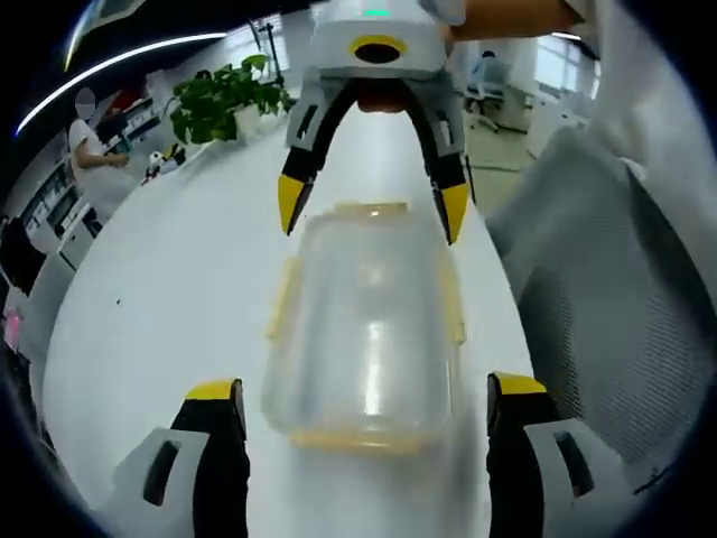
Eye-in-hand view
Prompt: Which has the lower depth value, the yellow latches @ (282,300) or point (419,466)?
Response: point (419,466)

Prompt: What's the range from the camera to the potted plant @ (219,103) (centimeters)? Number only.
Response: 42.3

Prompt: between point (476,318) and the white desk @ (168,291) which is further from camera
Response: white desk @ (168,291)

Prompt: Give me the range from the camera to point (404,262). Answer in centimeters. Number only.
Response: 25.2

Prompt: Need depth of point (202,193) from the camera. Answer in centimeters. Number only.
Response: 41.4

